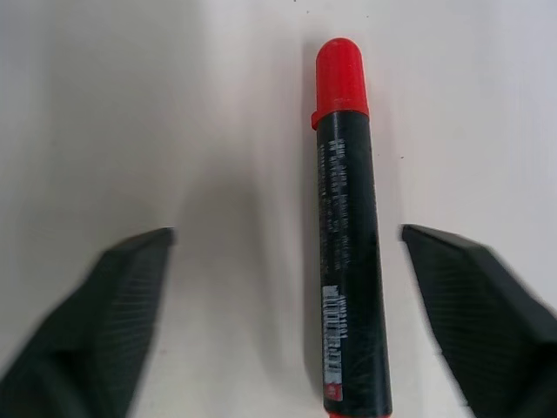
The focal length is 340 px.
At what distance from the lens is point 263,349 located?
4.11 inches

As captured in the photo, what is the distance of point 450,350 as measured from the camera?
79mm

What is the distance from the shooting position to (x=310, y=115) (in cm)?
12.9

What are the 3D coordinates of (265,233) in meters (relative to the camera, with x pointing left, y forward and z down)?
(0.003, 0.114, 0.008)

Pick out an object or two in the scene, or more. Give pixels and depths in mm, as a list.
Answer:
- marker [348,235]: 99 mm

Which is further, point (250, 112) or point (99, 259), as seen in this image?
point (250, 112)

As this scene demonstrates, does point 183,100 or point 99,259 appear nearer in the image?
point 99,259

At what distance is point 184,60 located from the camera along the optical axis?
0.12 metres

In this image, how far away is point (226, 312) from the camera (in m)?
0.10

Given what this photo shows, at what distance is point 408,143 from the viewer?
131 millimetres

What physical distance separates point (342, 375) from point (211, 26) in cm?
12.9

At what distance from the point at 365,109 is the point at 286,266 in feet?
0.19

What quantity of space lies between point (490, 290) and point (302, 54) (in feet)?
0.35

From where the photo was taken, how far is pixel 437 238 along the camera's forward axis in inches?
3.35

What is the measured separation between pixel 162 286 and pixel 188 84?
74mm

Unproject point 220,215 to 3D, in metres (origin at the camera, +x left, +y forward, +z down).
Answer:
(0.017, 0.112, 0.002)

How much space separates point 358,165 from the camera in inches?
4.22
